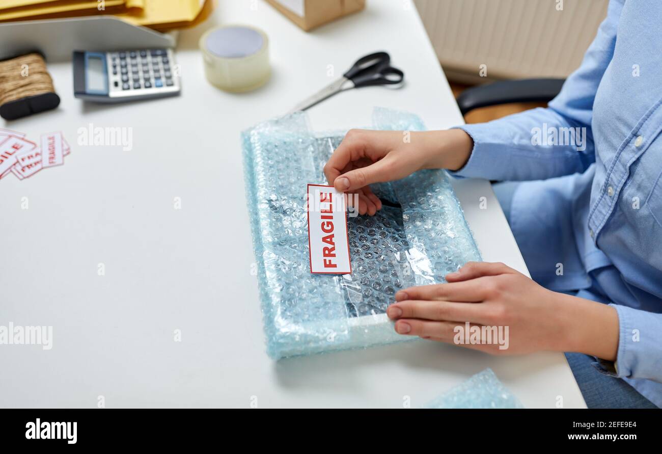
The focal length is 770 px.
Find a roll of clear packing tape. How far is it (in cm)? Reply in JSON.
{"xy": [236, 57], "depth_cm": 97.6}
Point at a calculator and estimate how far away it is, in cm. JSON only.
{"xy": [125, 74], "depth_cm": 98.3}
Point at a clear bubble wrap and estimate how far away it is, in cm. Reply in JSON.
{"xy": [375, 240], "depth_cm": 82.0}
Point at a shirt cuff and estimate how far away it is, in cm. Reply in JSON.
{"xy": [480, 154], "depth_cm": 88.3}
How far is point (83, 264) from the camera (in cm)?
82.1
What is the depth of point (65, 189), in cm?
88.1
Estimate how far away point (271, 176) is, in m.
0.848
